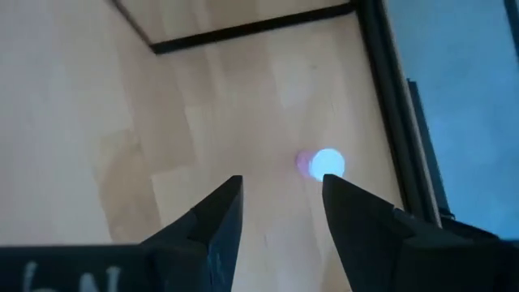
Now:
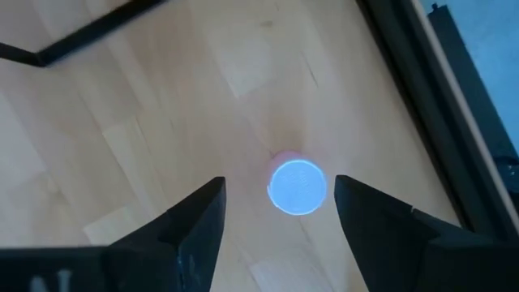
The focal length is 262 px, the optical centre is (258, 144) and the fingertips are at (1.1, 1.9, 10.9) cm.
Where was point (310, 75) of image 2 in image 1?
[331, 106]
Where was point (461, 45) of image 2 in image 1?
[421, 110]
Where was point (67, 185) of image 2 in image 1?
[146, 141]
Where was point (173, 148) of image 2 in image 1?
[232, 131]
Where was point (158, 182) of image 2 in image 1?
[216, 153]
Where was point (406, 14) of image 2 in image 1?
[396, 80]
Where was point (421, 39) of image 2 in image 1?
[402, 97]
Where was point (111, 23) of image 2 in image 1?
[211, 39]
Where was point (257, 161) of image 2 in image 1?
[286, 152]
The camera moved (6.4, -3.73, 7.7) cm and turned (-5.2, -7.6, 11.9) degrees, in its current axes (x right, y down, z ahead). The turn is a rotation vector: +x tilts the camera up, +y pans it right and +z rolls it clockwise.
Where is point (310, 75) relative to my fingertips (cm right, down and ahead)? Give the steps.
In image 1: (331, 106)
Lens distortion: small
Without the rotation = (331, 106) rotated by (5.2, 7.6, -11.9) degrees = (359, 60)
Shift in x = 359 − 310 = 49 px
Pixels from centre = 359 − 258 = 101 px
Depth = (focal length × move right − pixels from centre × move ahead) / shift = (262 × 6.4 − 101 × 7.7) / 49 = (1676.8 − 777.7) / 49 = 899.1 / 49 = 18.3 cm
Right of the camera = (x − centre x) × depth / focal length = (310 − 258) × 18.3 / 262 = 3.6 cm
Down from the camera = (y − centre y) × depth / focal length = (75 − 144) × 18.3 / 262 = -4.8 cm
From the fingertips = (right, down, depth) − fingertips = (3.6, -4.8, 18.3) − (1.1, 1.9, 10.9) = (2.5, -6.7, 7.4) cm
Between the fingers? no
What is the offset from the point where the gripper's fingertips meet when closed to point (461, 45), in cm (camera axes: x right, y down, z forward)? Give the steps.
In image 1: (421, 110)
Lens distortion: small
Without the rotation = (421, 110) rotated by (5.2, 7.6, -11.9) degrees = (463, 40)
Shift in y = 40 − 45 = -5 px, too small to triangulate
Depth by eye ≈ 16.5 cm
Right of the camera ≈ 13.1 cm
Down from the camera ≈ -6.4 cm
From the fingertips = (right, down, depth) − fingertips = (13.1, -6.4, 16.5) − (1.1, 1.9, 10.9) = (12.0, -8.3, 5.6) cm
Between the fingers? no
